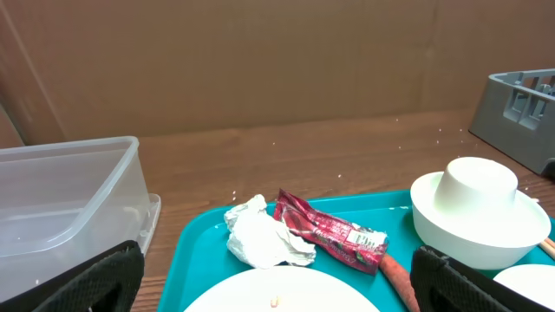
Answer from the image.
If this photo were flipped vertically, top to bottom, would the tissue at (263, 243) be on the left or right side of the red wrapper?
left
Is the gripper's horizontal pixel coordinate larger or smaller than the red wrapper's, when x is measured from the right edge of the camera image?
larger
